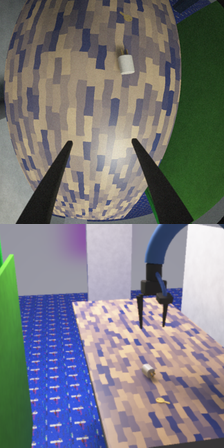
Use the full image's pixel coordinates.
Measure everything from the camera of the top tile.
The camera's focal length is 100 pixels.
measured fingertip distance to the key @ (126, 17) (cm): 32
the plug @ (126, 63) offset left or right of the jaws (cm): right: 5
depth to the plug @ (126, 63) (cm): 19
